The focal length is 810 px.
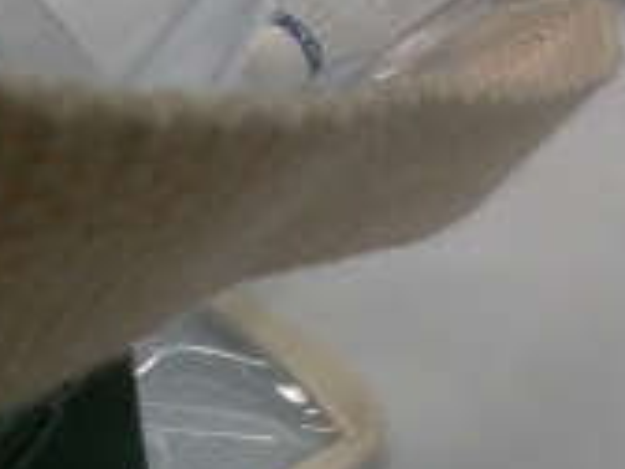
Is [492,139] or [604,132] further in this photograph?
[604,132]

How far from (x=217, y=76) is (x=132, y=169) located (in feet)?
0.894

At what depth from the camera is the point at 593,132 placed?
0.296m

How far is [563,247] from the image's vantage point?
243 millimetres

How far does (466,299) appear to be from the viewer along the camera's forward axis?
0.223 m

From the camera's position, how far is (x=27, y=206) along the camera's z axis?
0.034 metres

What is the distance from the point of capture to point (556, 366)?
206 mm

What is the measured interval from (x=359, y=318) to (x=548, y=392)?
53mm

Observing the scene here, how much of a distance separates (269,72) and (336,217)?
0.220 m

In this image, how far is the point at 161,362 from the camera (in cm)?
18.6

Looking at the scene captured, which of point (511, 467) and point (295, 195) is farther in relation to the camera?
point (511, 467)

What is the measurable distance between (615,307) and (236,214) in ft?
0.665

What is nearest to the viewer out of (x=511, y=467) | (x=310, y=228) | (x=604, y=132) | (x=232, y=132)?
(x=232, y=132)

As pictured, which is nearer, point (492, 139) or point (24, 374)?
point (24, 374)

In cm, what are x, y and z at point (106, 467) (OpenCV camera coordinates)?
(-2.0, 2.3, 8.2)

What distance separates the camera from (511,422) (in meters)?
0.190

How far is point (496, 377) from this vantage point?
0.201m

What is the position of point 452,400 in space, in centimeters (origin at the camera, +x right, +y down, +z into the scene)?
(3.5, 4.1, 19.4)

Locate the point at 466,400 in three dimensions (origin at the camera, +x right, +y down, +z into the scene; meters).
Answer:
(0.038, 0.041, 0.195)

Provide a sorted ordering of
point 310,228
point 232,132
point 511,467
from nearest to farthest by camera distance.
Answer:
point 232,132 → point 310,228 → point 511,467

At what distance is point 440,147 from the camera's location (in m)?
0.061

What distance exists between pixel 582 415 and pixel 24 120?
0.616 feet

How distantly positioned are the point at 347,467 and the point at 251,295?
0.204 feet
